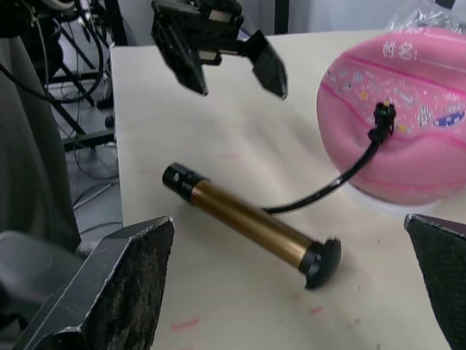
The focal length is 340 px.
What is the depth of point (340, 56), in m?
0.34
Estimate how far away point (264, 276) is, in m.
0.27
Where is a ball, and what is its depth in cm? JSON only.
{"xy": [423, 112], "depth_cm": 28.6}
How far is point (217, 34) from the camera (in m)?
0.29
